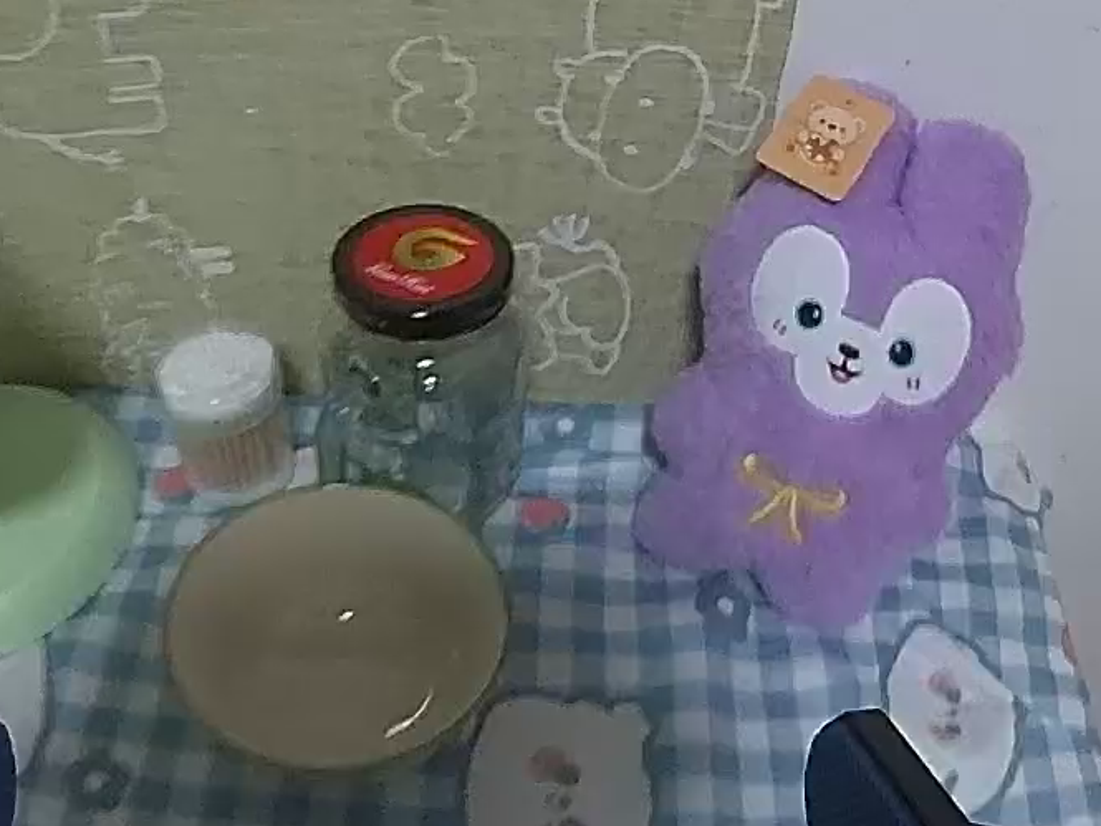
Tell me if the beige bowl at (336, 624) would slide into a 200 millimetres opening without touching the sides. yes
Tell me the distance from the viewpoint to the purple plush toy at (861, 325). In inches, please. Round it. about 14 inches
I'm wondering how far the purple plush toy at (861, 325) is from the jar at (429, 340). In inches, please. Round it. about 7 inches
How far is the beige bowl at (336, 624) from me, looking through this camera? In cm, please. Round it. about 40 centimetres
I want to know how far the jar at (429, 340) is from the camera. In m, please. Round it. about 0.39 metres
